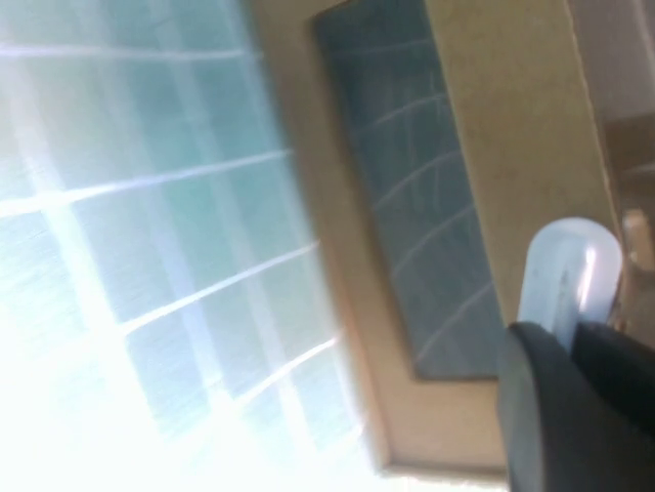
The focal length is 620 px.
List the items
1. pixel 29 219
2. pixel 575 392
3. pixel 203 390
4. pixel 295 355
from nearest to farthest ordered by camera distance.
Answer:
pixel 575 392 → pixel 29 219 → pixel 203 390 → pixel 295 355

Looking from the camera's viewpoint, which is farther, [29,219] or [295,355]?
[295,355]

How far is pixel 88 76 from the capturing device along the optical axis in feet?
0.740

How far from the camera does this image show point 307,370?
11.76 inches

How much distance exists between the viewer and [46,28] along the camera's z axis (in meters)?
0.215

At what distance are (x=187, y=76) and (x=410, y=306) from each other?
14.6 centimetres

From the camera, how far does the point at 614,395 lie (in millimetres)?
78

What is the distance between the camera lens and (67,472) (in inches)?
7.55

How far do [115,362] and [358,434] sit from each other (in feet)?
0.512

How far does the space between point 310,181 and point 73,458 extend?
0.167m

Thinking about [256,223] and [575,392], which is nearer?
[575,392]

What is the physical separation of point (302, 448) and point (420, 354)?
0.072 meters

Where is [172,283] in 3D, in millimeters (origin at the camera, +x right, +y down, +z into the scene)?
(-57, 12, 239)

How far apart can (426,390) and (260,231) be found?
0.114 metres

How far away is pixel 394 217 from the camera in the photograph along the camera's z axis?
11.35 inches

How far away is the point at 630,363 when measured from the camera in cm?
9.3

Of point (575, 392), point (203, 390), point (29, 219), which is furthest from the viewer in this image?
point (203, 390)

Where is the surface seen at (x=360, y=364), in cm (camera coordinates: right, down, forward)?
(2.2, 5.9, 32.5)

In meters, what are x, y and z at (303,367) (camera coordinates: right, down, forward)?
(-0.008, 0.055, 0.296)

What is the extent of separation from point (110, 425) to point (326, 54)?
0.596ft

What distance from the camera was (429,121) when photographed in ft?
0.872

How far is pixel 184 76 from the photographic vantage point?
0.264 metres

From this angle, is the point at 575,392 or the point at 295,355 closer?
the point at 575,392
